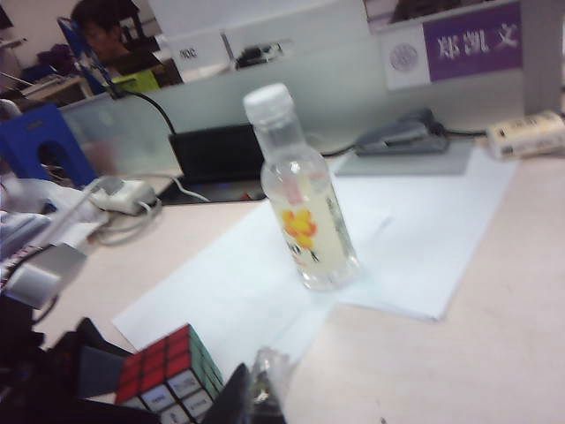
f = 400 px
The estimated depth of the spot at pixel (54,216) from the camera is 748 millimeters.
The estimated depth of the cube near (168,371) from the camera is 275 millimeters.
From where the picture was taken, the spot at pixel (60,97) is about 3401 millimeters away.
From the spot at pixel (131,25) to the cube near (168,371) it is 2824 millimeters.
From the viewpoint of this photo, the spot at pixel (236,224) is 585 millimeters away.
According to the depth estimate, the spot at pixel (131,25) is 2603 millimeters from the camera.
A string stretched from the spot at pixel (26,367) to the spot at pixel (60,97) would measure 3741 millimeters.
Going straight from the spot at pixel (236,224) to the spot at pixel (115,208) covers 275 millimeters.
